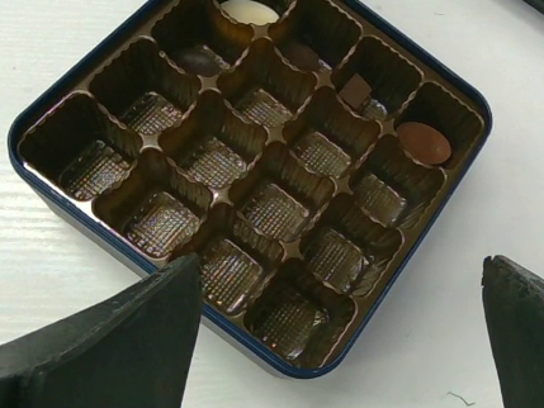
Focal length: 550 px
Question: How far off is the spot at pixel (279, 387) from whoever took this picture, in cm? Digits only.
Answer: 29.3

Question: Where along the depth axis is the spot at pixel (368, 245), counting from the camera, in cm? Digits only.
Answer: 30.3

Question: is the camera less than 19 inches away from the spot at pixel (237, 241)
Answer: Yes.

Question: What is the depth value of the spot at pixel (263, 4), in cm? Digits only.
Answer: 33.8

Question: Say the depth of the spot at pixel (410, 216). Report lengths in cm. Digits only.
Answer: 30.7

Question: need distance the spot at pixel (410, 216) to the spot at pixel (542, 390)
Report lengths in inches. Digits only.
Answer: 8.4

